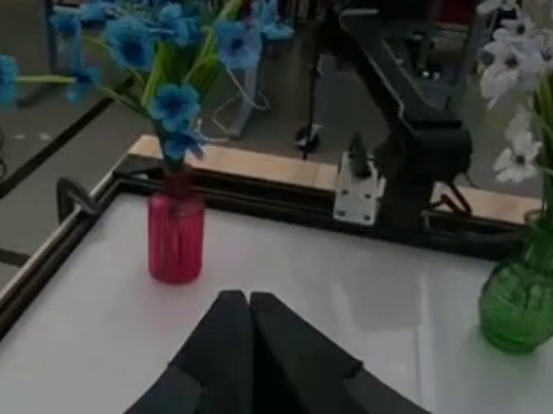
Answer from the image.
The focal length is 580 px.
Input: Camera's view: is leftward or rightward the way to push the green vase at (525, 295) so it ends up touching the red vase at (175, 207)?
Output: leftward
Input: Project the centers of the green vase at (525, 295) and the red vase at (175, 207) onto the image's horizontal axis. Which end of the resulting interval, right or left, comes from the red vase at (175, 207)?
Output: left
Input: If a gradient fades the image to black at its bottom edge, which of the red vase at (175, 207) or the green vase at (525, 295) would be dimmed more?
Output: the green vase
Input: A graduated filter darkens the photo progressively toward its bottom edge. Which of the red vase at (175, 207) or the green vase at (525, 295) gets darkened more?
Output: the green vase
